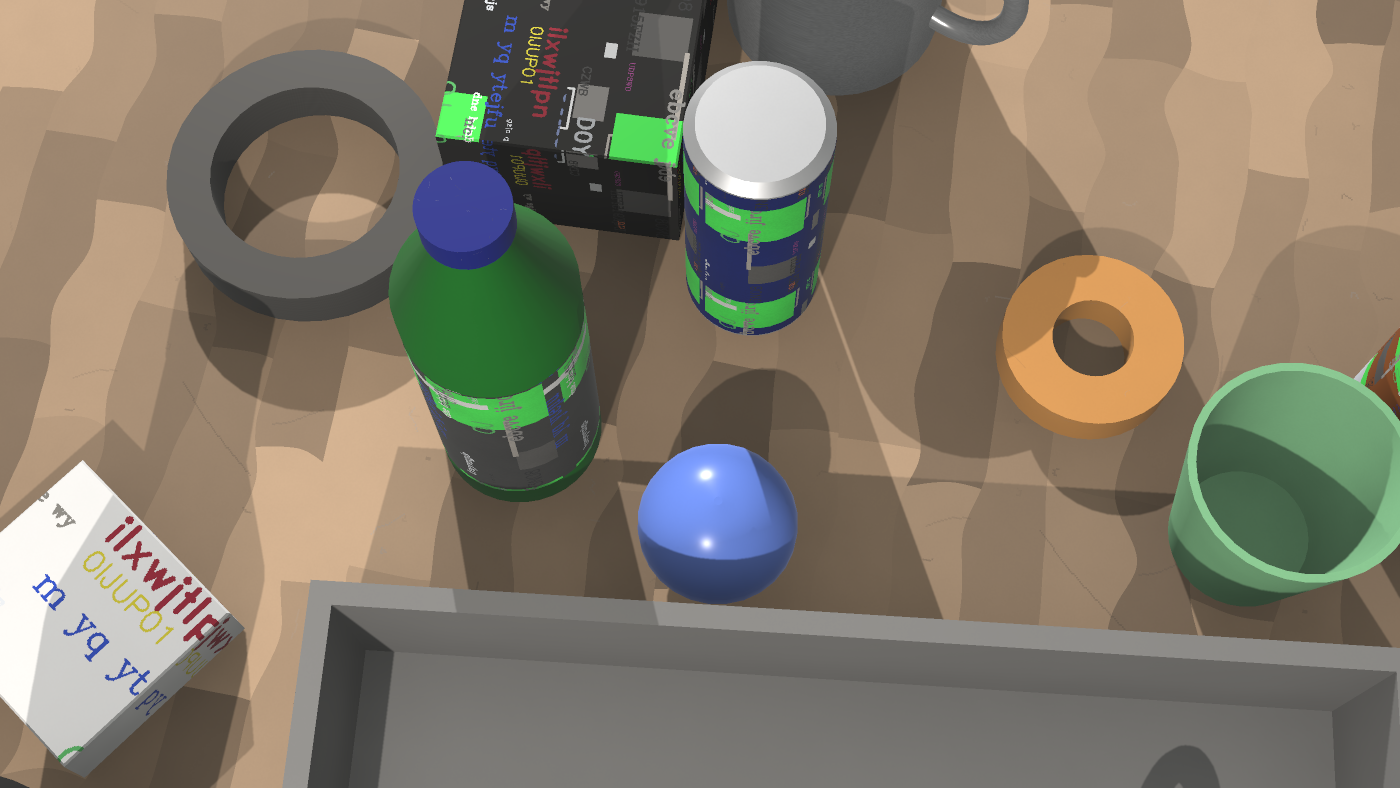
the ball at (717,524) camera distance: 693 mm
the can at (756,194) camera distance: 657 mm
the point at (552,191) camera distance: 767 mm
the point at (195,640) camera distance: 712 mm
